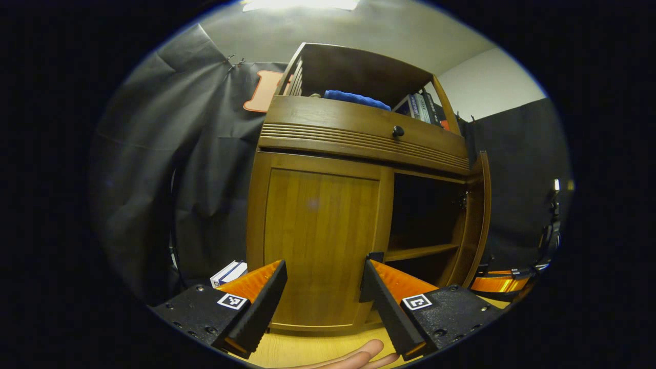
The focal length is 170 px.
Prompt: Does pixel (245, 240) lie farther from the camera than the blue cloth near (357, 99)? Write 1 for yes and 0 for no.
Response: 1

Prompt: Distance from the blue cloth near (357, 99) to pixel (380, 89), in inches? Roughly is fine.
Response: ~16 in.

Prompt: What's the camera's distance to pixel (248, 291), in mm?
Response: ~81 mm.

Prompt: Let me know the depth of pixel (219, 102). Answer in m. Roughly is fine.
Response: ~0.54 m.

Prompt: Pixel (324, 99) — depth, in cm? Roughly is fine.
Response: ~30 cm.

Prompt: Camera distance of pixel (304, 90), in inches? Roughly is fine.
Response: ~26 in.

